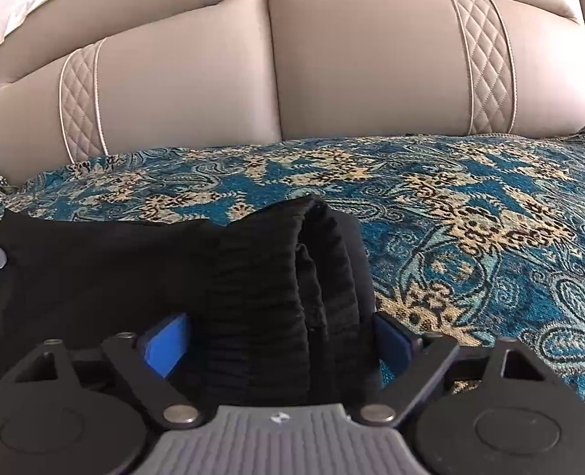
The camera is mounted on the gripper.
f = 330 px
Query: Assess if pixel <190, 72> is at a larger distance from the camera than pixel <200, 174>. True or false?
Result: True
Query: is pixel <544, 227> closer than 9 cm to the camera
True or false?
Result: False
Query: At which pixel can you see the patterned sofa cover, and how far away, in centimetres? If something is missing from the image, reply absent.
Result: <488, 228>, 21.1 cm
